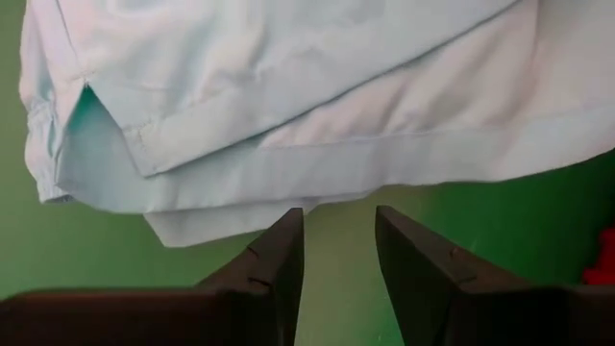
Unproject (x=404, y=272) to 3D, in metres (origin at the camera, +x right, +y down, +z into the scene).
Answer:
(0.025, 0.026, 0.082)

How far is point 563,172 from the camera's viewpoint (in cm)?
24.4

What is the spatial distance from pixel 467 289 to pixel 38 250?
25.9 centimetres

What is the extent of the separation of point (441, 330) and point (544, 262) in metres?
0.241

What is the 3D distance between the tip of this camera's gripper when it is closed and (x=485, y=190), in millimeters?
180

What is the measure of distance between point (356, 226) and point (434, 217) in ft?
0.199

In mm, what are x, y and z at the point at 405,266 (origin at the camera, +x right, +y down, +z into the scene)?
(25, 24, 81)

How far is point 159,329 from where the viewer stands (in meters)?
0.035

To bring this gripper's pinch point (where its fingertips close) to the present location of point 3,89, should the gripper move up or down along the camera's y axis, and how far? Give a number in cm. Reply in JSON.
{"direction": "up", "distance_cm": 7.3}

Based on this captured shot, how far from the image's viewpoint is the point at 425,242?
0.077 meters

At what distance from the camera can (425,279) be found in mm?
70

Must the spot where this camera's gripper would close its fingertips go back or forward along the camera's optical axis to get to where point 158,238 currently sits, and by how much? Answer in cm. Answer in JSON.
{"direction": "forward", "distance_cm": 10.2}

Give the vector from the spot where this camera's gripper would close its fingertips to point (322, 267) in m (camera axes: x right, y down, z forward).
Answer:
(0.000, 0.049, 0.117)

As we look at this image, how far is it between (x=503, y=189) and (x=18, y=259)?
34.8 cm

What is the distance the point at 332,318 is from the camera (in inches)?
9.00

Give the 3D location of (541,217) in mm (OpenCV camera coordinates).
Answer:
(184, 34, 243)

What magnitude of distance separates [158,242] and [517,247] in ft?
0.878

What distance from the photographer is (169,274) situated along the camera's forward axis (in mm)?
212

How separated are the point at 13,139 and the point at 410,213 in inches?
10.88

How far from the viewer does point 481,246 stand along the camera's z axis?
238 mm

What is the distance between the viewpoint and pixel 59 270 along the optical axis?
0.208 metres

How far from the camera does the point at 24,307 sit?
0.034 metres
